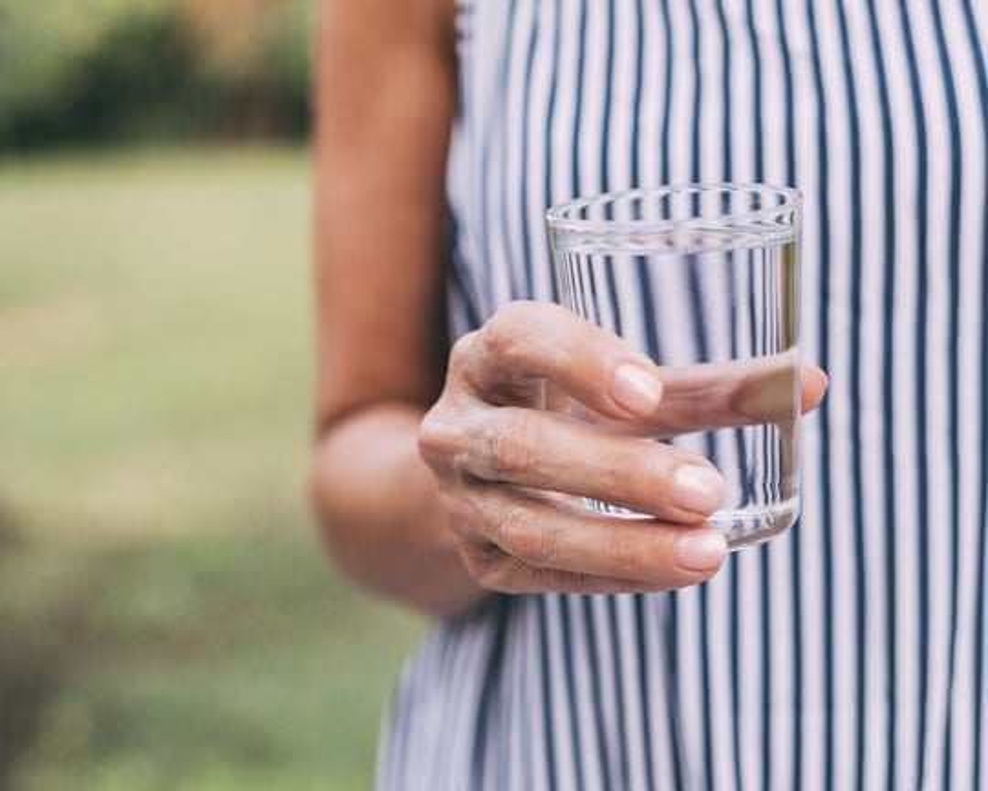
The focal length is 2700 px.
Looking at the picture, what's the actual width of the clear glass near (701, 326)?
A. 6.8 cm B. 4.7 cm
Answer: A
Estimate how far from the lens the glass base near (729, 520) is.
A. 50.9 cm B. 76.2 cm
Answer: B
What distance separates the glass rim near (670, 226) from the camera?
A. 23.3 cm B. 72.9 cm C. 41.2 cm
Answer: B
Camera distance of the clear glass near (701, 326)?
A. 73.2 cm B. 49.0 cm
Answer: A
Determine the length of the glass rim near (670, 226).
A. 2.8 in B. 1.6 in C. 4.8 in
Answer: A
